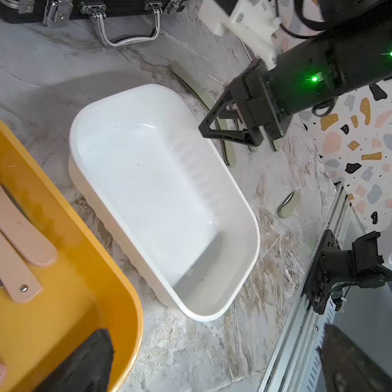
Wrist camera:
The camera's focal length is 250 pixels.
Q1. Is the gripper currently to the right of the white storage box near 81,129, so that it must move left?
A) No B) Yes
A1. B

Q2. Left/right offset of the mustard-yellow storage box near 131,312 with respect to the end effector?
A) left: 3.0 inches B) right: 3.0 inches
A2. A

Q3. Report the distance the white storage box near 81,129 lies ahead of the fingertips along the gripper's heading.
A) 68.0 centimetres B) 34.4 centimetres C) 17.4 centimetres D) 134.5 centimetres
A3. C

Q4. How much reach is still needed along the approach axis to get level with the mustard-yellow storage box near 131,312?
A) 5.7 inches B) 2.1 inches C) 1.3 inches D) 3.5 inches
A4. D

